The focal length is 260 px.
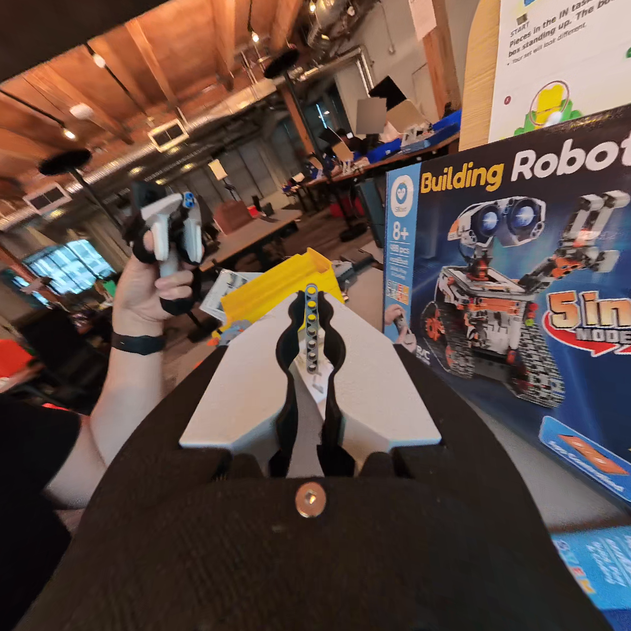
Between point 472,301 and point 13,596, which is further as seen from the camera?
point 13,596

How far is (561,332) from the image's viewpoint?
17.7cm

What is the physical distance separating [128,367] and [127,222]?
19.3cm

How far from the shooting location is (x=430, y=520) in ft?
0.156

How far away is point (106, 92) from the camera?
4.470 meters

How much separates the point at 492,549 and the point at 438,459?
0.058 feet

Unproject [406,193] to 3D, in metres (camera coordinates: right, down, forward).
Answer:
(0.103, -0.138, 0.298)

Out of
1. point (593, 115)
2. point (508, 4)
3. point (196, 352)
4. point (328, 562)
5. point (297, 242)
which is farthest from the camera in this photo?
point (297, 242)

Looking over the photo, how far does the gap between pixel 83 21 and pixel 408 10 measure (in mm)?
5419

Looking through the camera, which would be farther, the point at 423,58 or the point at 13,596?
the point at 423,58

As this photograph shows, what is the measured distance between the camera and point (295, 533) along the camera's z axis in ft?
0.150

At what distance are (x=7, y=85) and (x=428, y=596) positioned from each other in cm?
596.5

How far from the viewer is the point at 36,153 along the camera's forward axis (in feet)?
14.516

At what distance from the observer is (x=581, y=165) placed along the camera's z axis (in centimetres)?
15.3

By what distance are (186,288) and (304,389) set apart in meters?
0.229

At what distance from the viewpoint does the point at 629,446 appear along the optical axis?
0.509ft

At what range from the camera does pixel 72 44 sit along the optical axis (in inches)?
76.22

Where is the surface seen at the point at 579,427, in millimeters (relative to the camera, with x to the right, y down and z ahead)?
(177, 75, 177)

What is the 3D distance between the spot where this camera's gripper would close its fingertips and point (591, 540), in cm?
23.8

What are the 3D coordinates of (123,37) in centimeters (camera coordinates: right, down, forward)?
(-264.0, -380.8, 363.3)

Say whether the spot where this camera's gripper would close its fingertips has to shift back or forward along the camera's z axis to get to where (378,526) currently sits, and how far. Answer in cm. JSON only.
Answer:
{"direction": "back", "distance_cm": 10.7}

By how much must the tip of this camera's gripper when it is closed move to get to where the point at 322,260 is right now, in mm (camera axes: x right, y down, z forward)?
(18, -111, 445)

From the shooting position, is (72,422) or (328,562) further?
(72,422)

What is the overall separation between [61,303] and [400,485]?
6.674m

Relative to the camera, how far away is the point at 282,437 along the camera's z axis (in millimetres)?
74

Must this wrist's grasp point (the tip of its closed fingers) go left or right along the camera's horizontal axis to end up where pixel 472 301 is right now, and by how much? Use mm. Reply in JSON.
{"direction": "right", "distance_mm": 143}

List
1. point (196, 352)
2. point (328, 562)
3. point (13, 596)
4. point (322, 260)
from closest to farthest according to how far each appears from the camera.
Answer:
1. point (328, 562)
2. point (13, 596)
3. point (322, 260)
4. point (196, 352)
